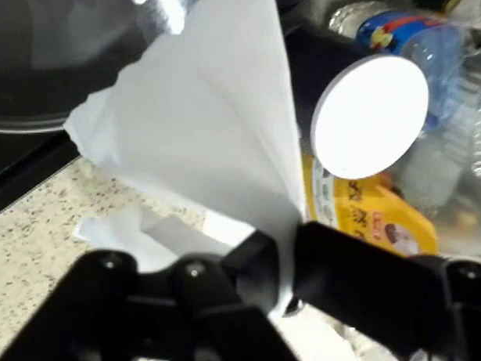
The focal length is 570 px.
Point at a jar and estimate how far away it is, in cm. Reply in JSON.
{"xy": [370, 116], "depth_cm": 37.0}
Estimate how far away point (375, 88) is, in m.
0.362
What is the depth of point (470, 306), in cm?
10.0
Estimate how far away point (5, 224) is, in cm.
47.7
